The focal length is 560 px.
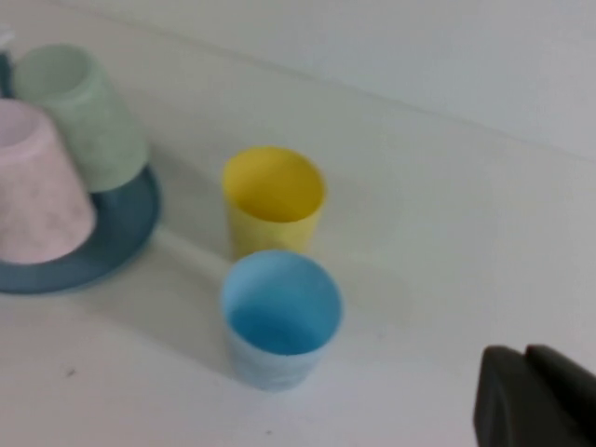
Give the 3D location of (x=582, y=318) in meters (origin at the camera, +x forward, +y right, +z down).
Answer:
(0.466, 0.234, 0.068)

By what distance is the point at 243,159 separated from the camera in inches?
16.57

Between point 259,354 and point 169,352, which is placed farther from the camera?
point 169,352

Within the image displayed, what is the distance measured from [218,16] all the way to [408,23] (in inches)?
7.90

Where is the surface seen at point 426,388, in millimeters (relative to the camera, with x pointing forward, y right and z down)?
(412, 94, 111)

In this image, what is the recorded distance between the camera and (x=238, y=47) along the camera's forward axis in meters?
0.620

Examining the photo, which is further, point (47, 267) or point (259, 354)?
point (47, 267)

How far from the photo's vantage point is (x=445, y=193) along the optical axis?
0.534 metres

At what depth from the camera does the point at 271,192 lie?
1.474ft

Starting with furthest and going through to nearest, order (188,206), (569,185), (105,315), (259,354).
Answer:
(569,185) → (188,206) → (105,315) → (259,354)

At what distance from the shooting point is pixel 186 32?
2.062 feet

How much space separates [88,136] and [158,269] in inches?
4.81

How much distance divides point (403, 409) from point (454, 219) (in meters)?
0.192

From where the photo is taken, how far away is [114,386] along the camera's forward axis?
386mm

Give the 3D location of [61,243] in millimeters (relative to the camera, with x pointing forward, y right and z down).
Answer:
(375, -154, 5)

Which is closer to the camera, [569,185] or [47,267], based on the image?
[47,267]

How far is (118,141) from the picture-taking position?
390 mm

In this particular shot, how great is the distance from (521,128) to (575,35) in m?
0.109

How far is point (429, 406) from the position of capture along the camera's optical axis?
40.5 cm

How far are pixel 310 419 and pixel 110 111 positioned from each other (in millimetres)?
247

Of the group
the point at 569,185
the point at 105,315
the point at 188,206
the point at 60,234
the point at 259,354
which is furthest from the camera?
the point at 569,185

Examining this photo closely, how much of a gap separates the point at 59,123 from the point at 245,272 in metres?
0.149

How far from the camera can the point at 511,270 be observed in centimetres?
48.8
